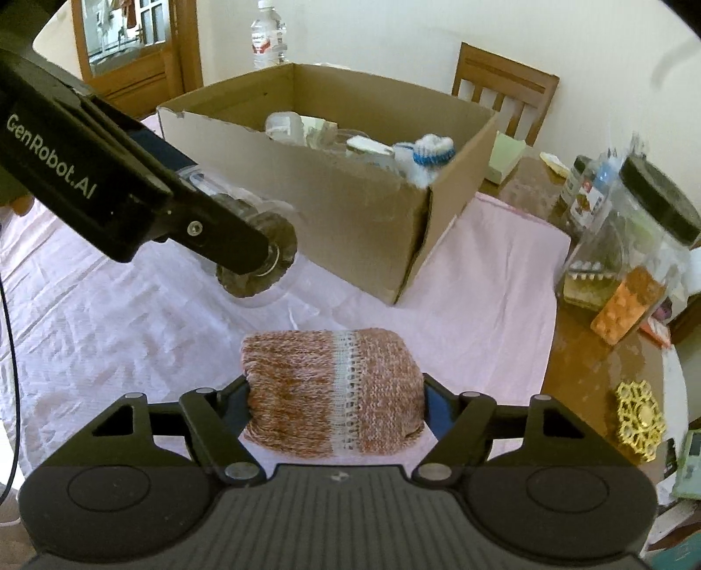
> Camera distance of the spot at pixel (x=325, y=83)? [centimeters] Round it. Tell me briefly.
The spot at pixel (x=325, y=83) sits 36 cm from the camera.
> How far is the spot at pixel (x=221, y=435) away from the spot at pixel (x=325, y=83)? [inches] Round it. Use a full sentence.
Measured in 3D, the distance from the spot at pixel (x=221, y=435) to the spot at pixel (x=325, y=83) is 17 in.
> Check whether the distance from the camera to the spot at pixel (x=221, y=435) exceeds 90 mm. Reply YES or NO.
NO.
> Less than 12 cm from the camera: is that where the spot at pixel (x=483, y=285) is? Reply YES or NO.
NO.
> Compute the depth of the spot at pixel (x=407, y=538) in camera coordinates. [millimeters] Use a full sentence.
The distance from the camera to the spot at pixel (x=407, y=538) is 38 mm.
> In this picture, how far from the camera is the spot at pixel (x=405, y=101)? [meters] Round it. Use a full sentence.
From the viewpoint of this photo, the spot at pixel (x=405, y=101) is 0.32 m away.
